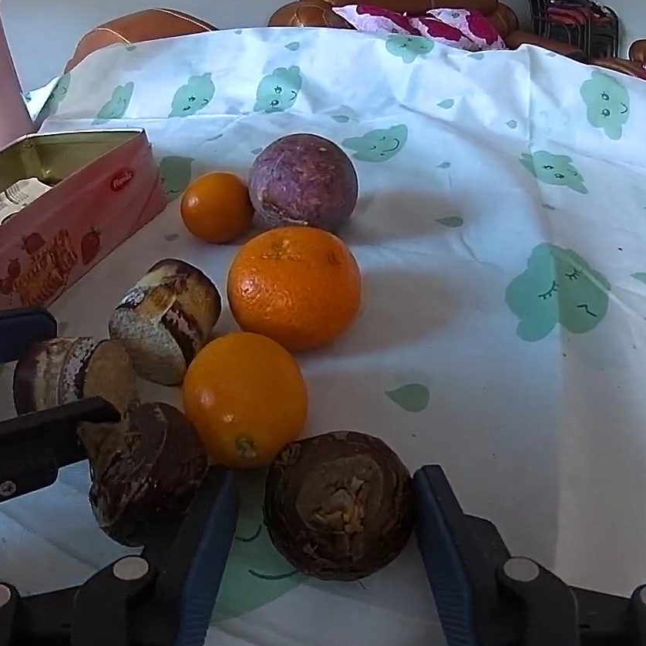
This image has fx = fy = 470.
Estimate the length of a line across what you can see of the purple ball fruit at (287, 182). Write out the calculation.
Real size ~ 5.0 cm
Edges: (246, 181), (358, 184)
Size in the image = sqrt((358 - 246)**2 + (184 - 181)**2) = 112 px
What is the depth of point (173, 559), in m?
0.079
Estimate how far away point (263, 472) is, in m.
0.134
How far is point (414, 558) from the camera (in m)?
0.114
